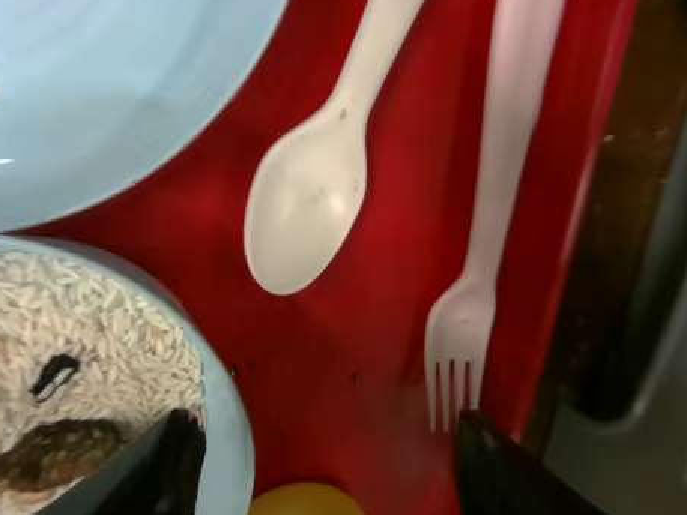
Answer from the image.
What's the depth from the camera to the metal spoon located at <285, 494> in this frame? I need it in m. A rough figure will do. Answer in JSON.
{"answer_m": null}
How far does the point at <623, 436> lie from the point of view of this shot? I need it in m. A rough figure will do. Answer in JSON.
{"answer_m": 0.17}
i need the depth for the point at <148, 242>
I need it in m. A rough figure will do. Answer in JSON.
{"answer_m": 0.14}
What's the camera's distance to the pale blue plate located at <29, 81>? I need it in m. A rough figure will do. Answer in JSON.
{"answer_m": 0.12}
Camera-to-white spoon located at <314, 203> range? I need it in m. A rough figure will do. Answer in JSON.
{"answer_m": 0.14}
